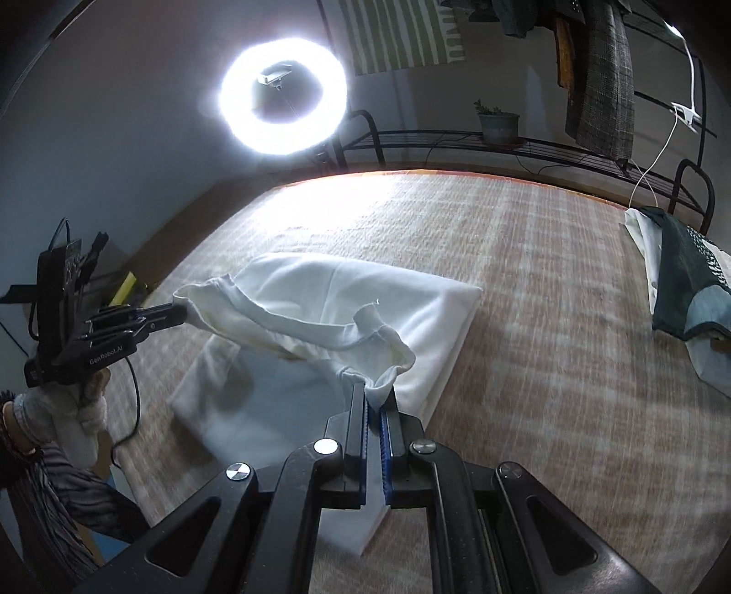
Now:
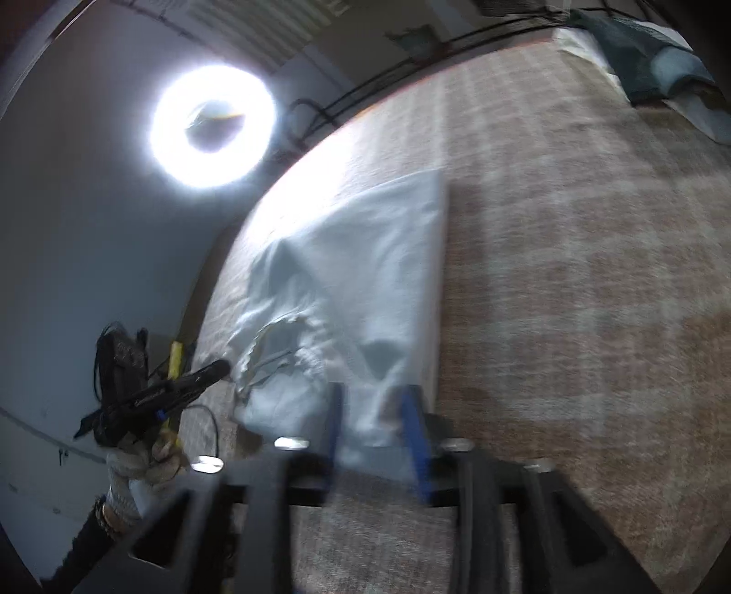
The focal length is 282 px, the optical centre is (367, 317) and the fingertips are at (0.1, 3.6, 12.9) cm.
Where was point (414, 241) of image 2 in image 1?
[428, 357]
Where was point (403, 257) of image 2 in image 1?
[413, 363]
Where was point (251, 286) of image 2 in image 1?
[240, 278]
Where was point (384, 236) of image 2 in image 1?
[403, 334]
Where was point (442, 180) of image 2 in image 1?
[474, 307]
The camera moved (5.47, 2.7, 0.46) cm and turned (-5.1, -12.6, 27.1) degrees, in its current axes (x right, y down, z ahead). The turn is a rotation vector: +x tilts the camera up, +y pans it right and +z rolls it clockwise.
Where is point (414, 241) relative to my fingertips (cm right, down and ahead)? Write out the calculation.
Match in image 1: (428, 357)
Lens distortion: small
Without the rotation = (428, 357) rotated by (5.1, 12.6, -27.1) degrees = (501, 285)
Disparity in x = 501 - 414 = 87 px
Pixels from centre = 501 - 367 = 134 px
Depth = (focal length * move right - pixels from centre * move ahead) / disparity = (282 * 5.47 - 134 * 0.46) / 87 = (1542.54 - 61.64) / 87 = 1480.9 / 87 = 17.0 cm
Right of the camera ≈ 3.0 cm
Down from the camera ≈ -4.8 cm
From the fingertips = (right, down, depth) - fingertips = (3.0, -4.8, 17.0) - (0.1, 3.6, 12.9) = (2.9, -8.4, 4.1) cm
Between the fingers? no
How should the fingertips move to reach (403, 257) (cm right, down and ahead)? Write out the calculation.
Match in image 1: (413, 363)
Lens distortion: small
Without the rotation = (413, 363) rotated by (5.1, 12.6, -27.1) degrees = (489, 298)
Disparity in x = 489 - 403 = 86 px
Pixels from centre = 489 - 367 = 122 px
Depth = (focal length * move right - pixels from centre * move ahead) / disparity = (282 * 5.47 - 122 * 0.46) / 86 = (1542.54 - 56.12) / 86 = 1486.42 / 86 = 17.3 cm
Right of the camera ≈ 2.3 cm
Down from the camera ≈ -3.8 cm
From the fingertips = (right, down, depth) - fingertips = (2.3, -3.8, 17.3) - (0.1, 3.6, 12.9) = (2.2, -7.4, 4.4) cm
Between the fingers? no
